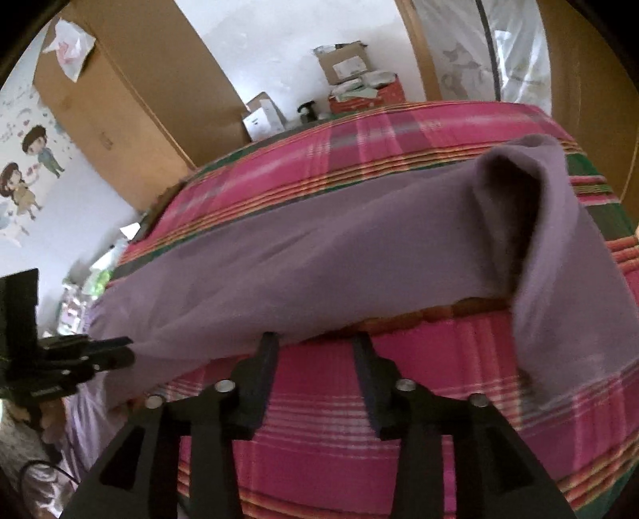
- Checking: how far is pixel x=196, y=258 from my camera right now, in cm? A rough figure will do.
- Approximately 24 cm
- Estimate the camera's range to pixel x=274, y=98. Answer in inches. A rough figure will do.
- Approximately 42 in
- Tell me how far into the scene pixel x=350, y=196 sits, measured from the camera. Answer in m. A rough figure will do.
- Approximately 0.19 m
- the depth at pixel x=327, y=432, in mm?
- Approximately 109 mm
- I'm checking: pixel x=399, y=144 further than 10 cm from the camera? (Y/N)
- Y
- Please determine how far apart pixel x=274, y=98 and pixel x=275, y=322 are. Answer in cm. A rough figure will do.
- Approximately 137 cm
